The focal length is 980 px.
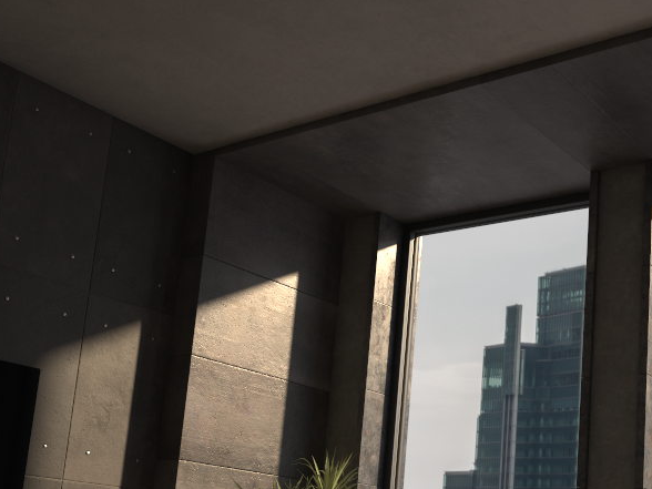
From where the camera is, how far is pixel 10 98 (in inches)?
207

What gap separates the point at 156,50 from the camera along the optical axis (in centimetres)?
496

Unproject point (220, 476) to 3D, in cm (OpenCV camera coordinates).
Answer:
(-62, 134, 565)

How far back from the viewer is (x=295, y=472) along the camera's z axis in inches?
240

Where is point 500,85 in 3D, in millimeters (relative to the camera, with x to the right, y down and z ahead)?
(838, -754, 4775)

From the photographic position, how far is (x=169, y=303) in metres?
5.82

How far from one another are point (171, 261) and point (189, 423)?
3.19 ft

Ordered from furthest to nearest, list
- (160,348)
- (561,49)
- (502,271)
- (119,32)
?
(502,271) > (160,348) > (119,32) > (561,49)

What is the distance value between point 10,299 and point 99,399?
716mm

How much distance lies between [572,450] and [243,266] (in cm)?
225

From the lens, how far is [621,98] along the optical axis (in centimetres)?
475

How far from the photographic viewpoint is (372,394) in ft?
20.5

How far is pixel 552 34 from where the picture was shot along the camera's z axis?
14.4 ft

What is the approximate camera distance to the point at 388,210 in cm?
655

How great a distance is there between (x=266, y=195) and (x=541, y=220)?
172 centimetres

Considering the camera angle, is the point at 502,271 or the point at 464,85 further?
the point at 502,271

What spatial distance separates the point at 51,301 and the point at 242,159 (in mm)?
1439

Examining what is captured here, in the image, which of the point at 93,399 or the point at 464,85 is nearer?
the point at 464,85

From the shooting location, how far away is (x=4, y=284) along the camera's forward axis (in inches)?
199

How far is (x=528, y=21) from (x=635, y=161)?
1456 millimetres

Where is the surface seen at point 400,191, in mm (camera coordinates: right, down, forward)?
(471, -329, 6208)

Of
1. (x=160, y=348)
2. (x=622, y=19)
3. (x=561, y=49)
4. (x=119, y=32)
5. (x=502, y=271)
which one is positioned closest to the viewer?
(x=622, y=19)

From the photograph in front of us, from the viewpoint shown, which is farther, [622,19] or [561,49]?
[561,49]
